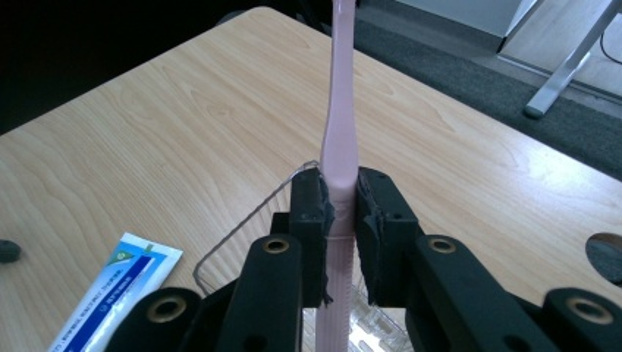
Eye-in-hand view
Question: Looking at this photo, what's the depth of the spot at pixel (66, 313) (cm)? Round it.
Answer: About 25cm.

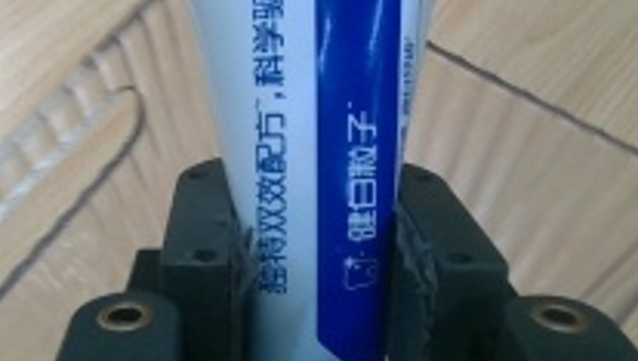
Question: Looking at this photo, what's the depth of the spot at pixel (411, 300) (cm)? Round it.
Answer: About 8cm.

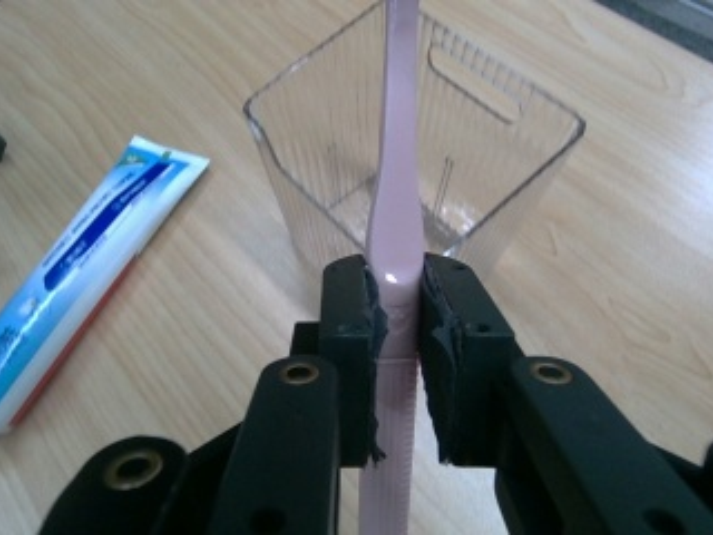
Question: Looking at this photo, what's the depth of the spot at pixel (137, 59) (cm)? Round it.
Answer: About 38cm.

